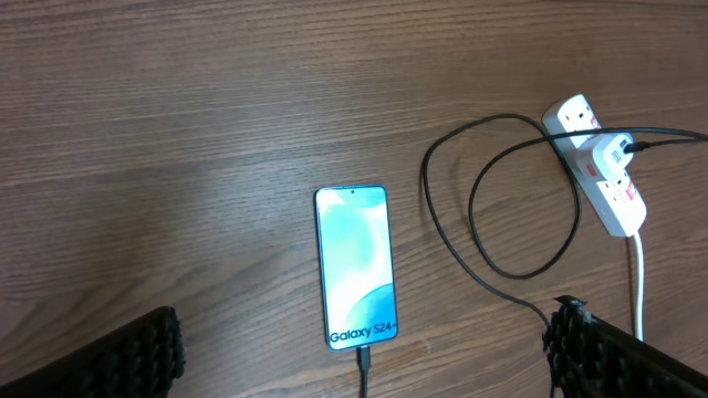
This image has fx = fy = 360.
depth of the phone seen at x=350, y=206
I need it in meters. Leave out the unit.
0.359

With a tolerance of 0.043 m, is the gripper pointed at the phone seen at x=350, y=206?
Nope

